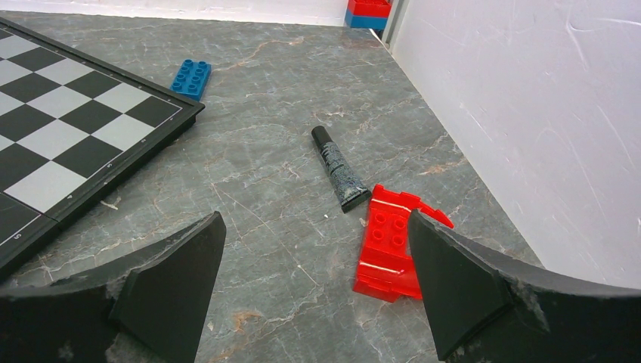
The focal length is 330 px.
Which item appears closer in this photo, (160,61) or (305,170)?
(305,170)

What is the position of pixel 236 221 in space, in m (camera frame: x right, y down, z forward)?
(-0.066, 0.032, 0.263)

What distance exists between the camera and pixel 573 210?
30.3cm

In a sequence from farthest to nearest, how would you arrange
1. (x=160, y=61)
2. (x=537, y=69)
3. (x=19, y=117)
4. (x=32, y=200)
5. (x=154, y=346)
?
(x=160, y=61)
(x=537, y=69)
(x=19, y=117)
(x=32, y=200)
(x=154, y=346)

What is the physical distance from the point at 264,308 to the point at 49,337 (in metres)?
0.179

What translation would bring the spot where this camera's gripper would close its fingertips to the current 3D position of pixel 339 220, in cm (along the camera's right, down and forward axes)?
(1.9, 1.6, 13.1)

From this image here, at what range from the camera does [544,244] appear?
0.333m

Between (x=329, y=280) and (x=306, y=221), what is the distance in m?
0.054

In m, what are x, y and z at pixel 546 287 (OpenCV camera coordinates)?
(0.045, 0.021, 0.064)

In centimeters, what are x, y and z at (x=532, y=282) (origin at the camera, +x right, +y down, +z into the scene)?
(4.5, 2.1, 6.9)

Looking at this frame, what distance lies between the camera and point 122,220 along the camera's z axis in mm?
248

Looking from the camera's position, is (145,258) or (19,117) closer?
(145,258)

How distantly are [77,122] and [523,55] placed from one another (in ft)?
1.425

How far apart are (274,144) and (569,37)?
0.290 metres

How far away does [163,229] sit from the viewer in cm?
24.9

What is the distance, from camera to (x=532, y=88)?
0.334 metres

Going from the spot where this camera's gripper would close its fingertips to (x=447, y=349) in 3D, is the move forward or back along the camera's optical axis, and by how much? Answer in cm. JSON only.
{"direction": "back", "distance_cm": 4.4}

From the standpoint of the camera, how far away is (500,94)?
37.3 cm

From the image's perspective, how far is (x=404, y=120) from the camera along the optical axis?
0.391 metres

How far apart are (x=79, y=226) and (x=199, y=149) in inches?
4.48

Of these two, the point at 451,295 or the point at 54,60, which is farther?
the point at 54,60

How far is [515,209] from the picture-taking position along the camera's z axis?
36.4 centimetres

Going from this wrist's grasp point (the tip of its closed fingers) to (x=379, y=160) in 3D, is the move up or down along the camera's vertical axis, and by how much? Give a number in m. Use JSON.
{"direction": "up", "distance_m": 0.039}

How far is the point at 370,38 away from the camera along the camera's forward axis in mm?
524

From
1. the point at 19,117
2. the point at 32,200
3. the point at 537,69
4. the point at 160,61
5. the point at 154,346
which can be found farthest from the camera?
the point at 160,61

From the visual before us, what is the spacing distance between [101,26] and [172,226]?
0.337 m

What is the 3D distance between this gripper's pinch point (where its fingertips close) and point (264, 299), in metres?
0.107
